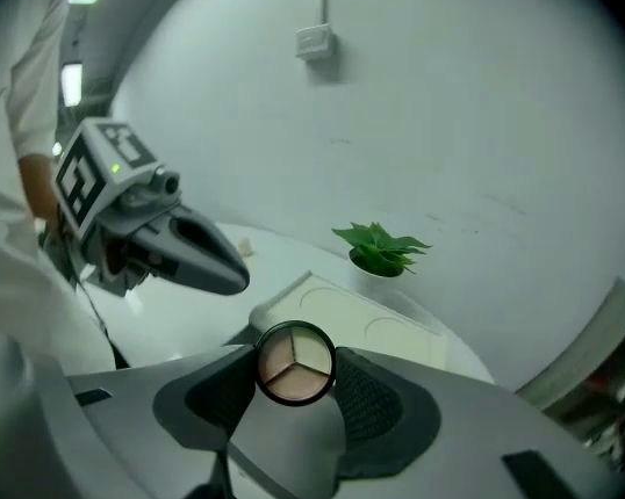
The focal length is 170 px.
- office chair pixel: not in the image
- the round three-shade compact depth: 8.9 cm
